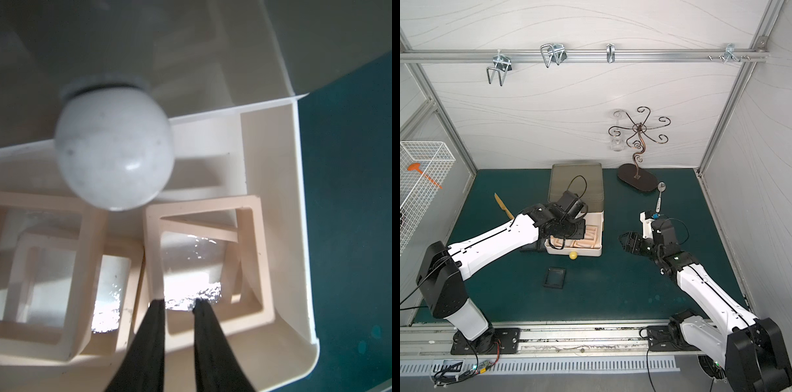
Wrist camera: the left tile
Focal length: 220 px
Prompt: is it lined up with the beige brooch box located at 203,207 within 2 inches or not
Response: Yes.

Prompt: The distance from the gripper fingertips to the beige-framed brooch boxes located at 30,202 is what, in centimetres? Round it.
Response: 9 centimetres.

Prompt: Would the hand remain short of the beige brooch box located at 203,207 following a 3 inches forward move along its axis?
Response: No.

